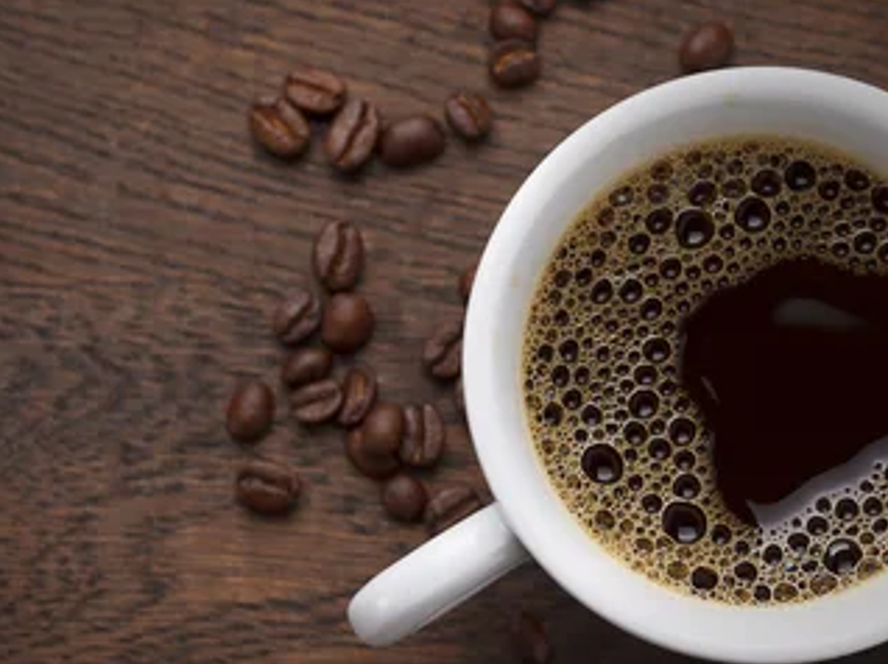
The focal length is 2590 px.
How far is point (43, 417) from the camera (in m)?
0.456
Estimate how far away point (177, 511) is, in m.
0.453
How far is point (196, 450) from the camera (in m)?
0.453
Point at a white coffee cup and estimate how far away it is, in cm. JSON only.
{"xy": [540, 503], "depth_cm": 38.5}
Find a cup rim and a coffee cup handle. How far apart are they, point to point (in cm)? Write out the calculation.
Cup rim: pixel (632, 587), depth ~ 39.0 cm
Coffee cup handle: pixel (437, 578), depth ~ 37.5 cm
Offset in the image plane ~ 3.0 cm
Depth offset = 39.0 - 37.5 = 1.5 cm
Total distance = sqrt(offset in the image plane**2 + depth offset**2) = sqrt(3.0**2 + 1.5**2) = 3.4 cm
